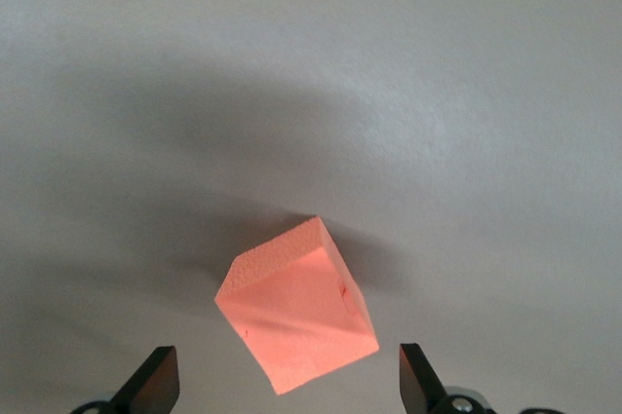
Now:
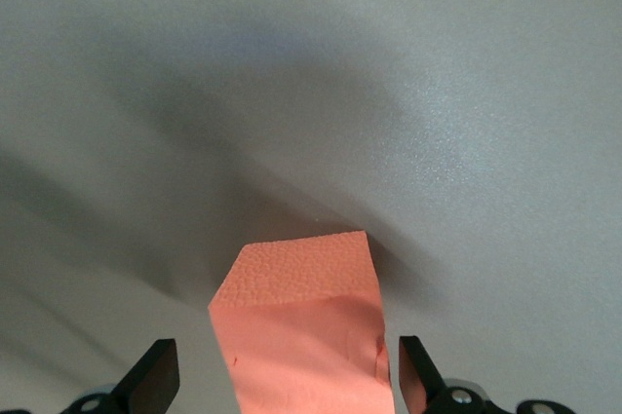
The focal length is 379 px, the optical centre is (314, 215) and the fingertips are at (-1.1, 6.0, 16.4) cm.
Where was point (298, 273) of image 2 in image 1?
[272, 258]
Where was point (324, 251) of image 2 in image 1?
[289, 239]
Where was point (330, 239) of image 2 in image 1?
[294, 230]
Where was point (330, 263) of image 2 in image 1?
[294, 245]
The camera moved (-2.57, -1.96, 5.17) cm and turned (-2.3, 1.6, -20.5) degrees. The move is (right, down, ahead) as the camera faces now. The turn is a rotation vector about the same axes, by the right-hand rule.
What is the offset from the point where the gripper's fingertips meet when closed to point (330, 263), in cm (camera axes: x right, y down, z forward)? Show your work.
Same point in image 1: (294, 245)
Lens distortion: small
Without the rotation = (294, 245) rotated by (2.3, -1.6, 20.5) degrees = (277, 219)
Disparity in x = 277 − 330 = -53 px
Pixels from centre = 277 − 314 = -37 px
Depth = (focal length × move right − pixels from centre × move ahead) / disparity = (379 × (-2.57) − (-37) × 5.17) / (-53) = (-974.03 − (-191.29)) / (-53) = -782.74 / (-53) = 14.8 cm
Right of the camera = (x − centre x) × depth / focal length = (330 − 314) × 14.8 / 379 = 0.6 cm
Down from the camera = (y − centre y) × depth / focal length = (263 − 215) × 14.8 / 379 = 1.9 cm
Offset = (right, down, depth) − fingertips = (0.6, 1.9, 14.8) − (-1.1, 6.0, 16.4) = (1.7, -4.1, -1.6) cm
Between the fingers? no
